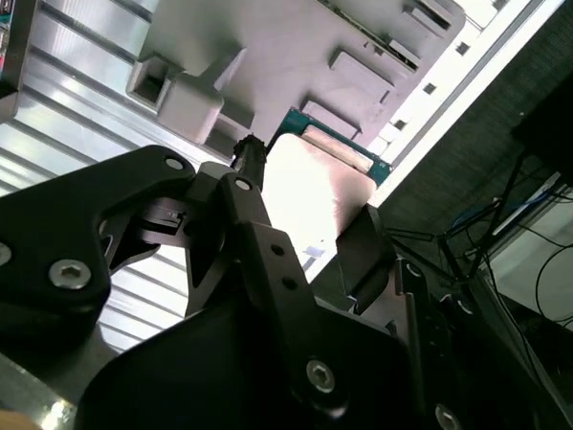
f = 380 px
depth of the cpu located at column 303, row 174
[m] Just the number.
0.144
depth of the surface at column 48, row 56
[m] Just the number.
0.331
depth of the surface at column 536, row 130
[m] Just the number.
1.150
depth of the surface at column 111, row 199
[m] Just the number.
0.084
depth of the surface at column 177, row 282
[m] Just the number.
0.475
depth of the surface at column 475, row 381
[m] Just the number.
0.097
